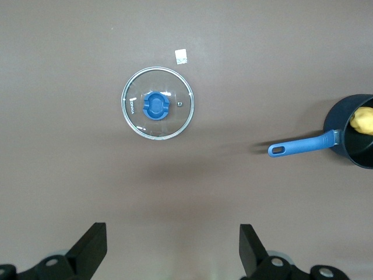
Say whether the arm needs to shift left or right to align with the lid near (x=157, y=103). Left.
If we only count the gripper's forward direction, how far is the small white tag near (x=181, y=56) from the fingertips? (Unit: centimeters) About 37 cm.
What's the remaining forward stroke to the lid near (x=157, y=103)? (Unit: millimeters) About 345 mm.
